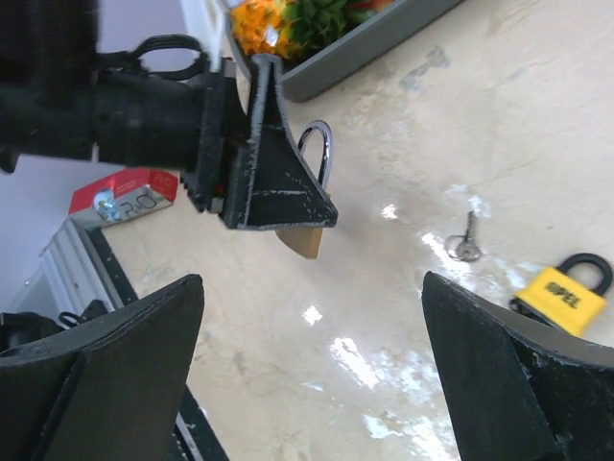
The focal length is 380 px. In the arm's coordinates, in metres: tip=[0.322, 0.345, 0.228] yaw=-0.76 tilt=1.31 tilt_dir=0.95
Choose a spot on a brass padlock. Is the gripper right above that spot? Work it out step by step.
Brass padlock: at (303, 240)
Where the gripper would land: (429, 341)
Gap right in the image ≈ -0.063 m
Gap up in the image ≈ 0.067 m
Image right, in the arm's axes = (cos(yaw), sin(yaw)) = (cos(-0.76), sin(-0.76)) = (0.725, -0.689)
Image up, in the arm's axes = (-sin(yaw), cos(yaw)) = (0.689, 0.725)
Move = gap right × image right + gap up × image up = -0.063 × (0.725, -0.689) + 0.067 × (0.689, 0.725) = (0.000, 0.092) m
Goal = tip + move = (0.322, 0.345) + (0.000, 0.092) = (0.322, 0.437) m
Length of the move = √(0.000² + 0.092²) = 0.092 m
Lined up (within 0.02 m)? 0.092 ≥ 0.02, so no
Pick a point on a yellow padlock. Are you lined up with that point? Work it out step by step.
Yellow padlock: at (554, 300)
Where the gripper would land: (429, 341)
Gap right in the image ≈ 0.096 m
Gap up in the image ≈ 0.019 m
Image right, in the arm's axes = (cos(yaw), sin(yaw)) = (cos(-0.76), sin(-0.76)) = (0.725, -0.689)
Image up, in the arm's axes = (-sin(yaw), cos(yaw)) = (0.689, 0.725)
Move = gap right × image right + gap up × image up = 0.096 × (0.725, -0.689) + 0.019 × (0.689, 0.725) = (0.083, -0.052) m
Goal = tip + move = (0.322, 0.345) + (0.083, -0.052) = (0.405, 0.293) m
Length of the move = √(0.083² + (-0.052)²) = 0.098 m
Lined up (within 0.02 m)? 0.098 ≥ 0.02, so no
